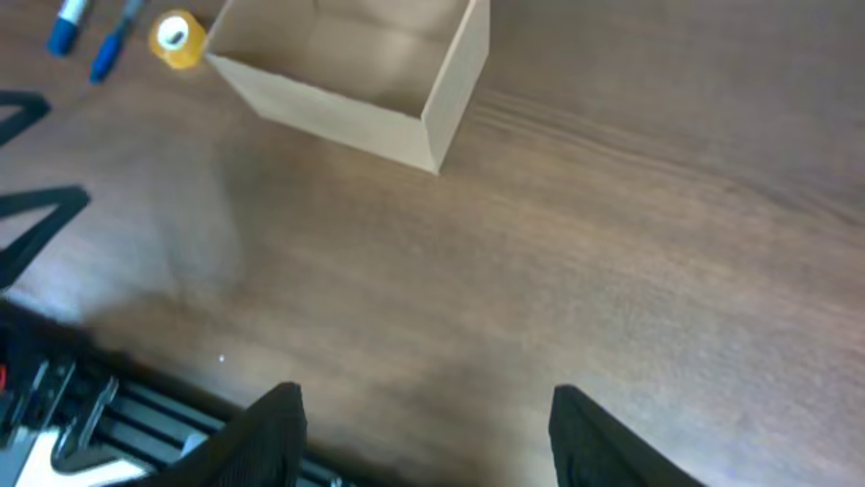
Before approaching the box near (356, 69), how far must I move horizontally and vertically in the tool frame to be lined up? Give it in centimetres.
You'd move 7.6 centimetres left and 4.6 centimetres up.
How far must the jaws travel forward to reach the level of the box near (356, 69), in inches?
Roughly 15.7 inches.
